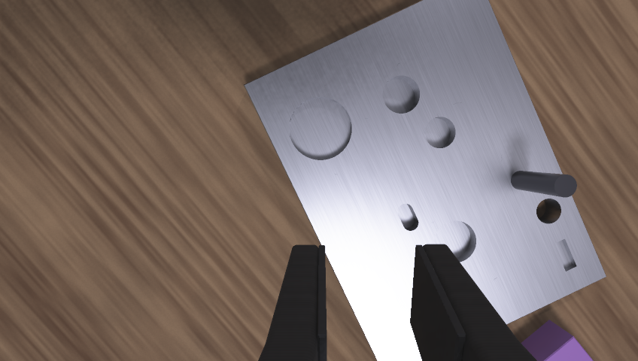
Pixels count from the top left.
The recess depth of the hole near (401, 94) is 1.1 cm.
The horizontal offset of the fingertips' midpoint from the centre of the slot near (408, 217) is 4.3 cm.
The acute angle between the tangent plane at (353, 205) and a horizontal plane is 0°.
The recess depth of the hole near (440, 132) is 0.8 cm.
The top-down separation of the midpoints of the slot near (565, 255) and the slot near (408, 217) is 9.1 cm.
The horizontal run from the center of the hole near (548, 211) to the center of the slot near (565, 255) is 2.7 cm.
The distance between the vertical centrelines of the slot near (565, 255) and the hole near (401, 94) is 12.8 cm.
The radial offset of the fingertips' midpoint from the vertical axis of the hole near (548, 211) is 12.0 cm.
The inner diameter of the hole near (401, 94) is 2.0 cm.
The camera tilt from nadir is 4°.
